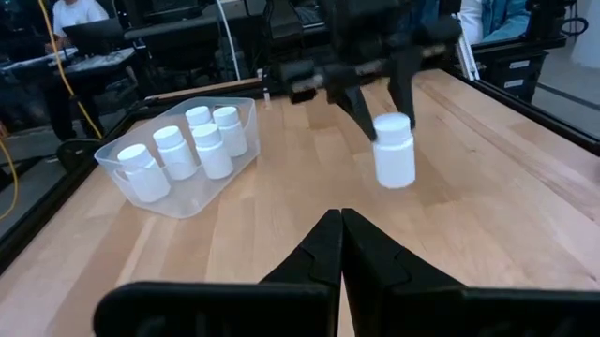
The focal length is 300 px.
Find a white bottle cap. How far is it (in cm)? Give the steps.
Pixel: (207, 135)
Opposite edges: (195, 139), (219, 131)
Apparent span = √((219 - 195)² + (139 - 131)²) = 25 px
True span ≈ 3.2 cm
Distance = focal length · true span / apparent span = 300 · 3.2 / 25 = 38.4 cm
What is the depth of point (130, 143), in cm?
42.0
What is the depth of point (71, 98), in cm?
197.9
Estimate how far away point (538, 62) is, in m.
0.70
